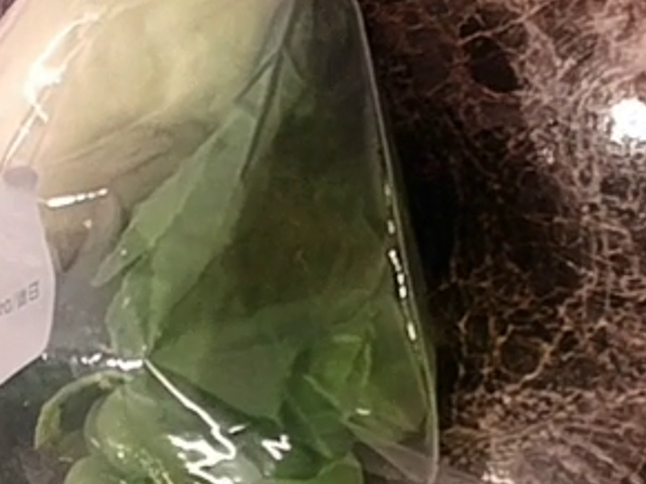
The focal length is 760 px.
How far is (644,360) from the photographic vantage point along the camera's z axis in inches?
4.38

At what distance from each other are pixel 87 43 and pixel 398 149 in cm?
6.5

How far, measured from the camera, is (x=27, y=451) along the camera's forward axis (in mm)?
125

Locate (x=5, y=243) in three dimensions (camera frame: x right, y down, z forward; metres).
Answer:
(-0.057, 0.000, 0.129)

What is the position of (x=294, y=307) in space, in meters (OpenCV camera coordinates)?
(-0.005, 0.010, 0.119)

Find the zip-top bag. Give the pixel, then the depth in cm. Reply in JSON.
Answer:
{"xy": [212, 263], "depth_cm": 11.5}

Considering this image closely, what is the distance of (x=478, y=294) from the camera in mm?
137

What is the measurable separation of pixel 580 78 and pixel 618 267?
0.033m

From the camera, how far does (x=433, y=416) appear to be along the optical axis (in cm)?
12.9

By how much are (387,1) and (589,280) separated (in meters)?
0.077

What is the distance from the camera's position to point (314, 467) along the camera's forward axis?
114mm

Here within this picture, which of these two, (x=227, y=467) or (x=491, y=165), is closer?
(x=227, y=467)

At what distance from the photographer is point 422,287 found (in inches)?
5.59

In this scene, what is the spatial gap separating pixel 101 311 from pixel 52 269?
0.044 ft

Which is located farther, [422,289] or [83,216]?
[422,289]

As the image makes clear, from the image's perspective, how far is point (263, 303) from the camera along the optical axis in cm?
11.7

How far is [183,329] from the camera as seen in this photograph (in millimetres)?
112

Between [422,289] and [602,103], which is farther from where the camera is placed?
[422,289]
